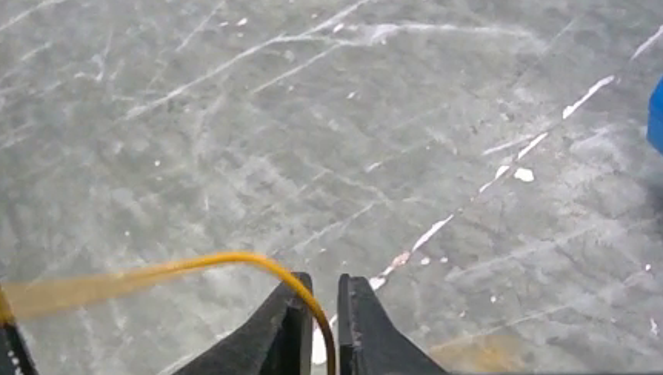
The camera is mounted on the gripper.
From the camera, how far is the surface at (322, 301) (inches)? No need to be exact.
Approximately 12 in.
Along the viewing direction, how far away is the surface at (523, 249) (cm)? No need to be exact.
About 29 cm.
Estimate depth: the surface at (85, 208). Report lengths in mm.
It's about 399 mm away.
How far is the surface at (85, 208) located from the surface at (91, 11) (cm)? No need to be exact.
Estimated: 16 cm.
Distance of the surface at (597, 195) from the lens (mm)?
Somewhere near 288 mm.
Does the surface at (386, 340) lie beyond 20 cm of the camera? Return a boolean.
false
